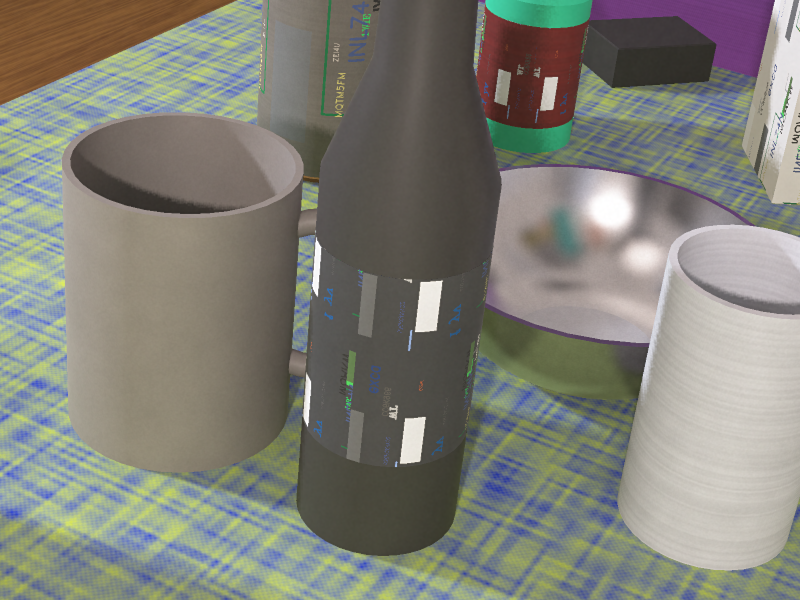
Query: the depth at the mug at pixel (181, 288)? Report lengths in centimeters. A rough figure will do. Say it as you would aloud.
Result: Fifty-three centimetres
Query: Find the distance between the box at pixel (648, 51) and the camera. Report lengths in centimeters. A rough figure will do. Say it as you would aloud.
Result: Ninety-three centimetres
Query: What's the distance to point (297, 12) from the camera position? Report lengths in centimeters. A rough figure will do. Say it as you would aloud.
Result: Seventy-four centimetres
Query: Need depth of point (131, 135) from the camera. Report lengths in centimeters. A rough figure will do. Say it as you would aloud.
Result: Fifty-eight centimetres
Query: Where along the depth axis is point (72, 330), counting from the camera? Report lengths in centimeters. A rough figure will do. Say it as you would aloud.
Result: Fifty-six centimetres
